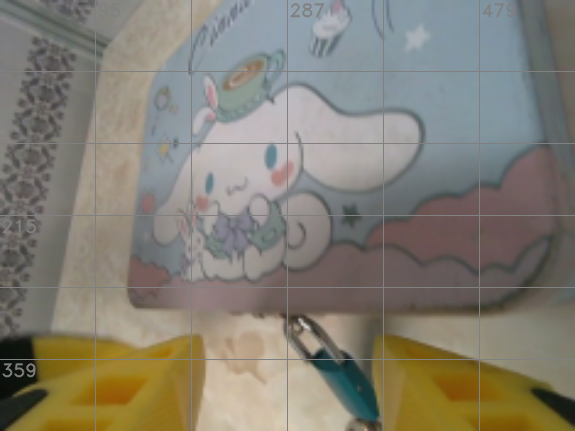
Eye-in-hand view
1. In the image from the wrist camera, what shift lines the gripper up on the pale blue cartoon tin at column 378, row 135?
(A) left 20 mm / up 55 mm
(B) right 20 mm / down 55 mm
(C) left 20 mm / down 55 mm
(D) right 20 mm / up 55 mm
(D)
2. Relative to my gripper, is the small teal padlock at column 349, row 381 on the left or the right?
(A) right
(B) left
(A)
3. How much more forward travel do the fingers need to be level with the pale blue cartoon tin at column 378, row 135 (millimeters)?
12 mm
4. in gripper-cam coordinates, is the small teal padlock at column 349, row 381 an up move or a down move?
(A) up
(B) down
(B)
